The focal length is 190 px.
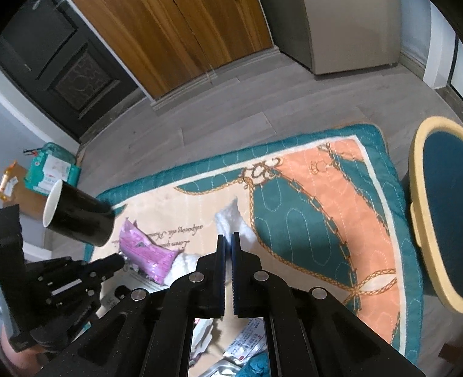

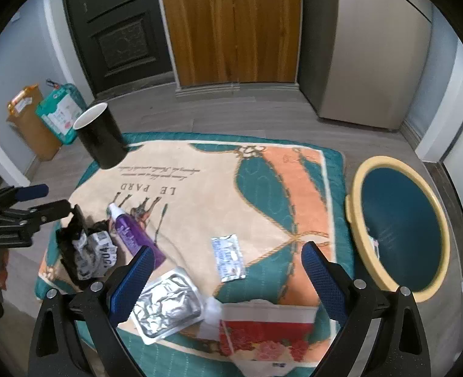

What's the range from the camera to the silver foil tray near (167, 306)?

17.0cm

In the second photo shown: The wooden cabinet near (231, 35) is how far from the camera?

61.9cm

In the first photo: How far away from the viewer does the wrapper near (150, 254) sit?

19.9cm

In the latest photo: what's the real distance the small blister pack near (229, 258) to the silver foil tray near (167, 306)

9.4cm

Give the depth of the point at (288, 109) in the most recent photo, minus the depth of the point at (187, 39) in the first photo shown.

26.5cm

